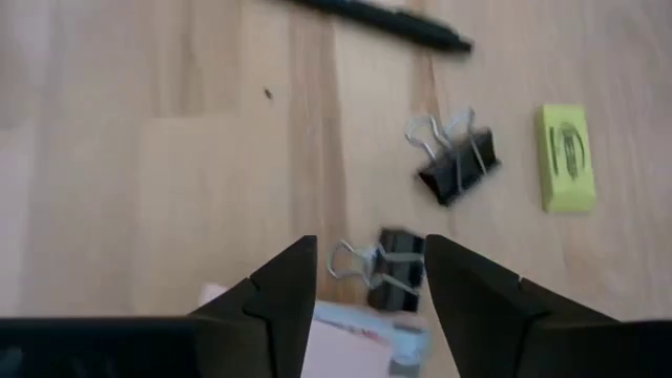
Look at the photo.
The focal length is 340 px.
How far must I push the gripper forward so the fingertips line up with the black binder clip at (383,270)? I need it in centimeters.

around 2.3 cm

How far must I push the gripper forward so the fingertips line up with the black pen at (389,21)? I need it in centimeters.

around 8.8 cm

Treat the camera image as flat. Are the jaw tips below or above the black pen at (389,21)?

below

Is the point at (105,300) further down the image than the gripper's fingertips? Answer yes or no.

yes

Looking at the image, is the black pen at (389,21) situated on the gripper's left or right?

right

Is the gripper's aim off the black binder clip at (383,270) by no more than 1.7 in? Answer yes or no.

yes

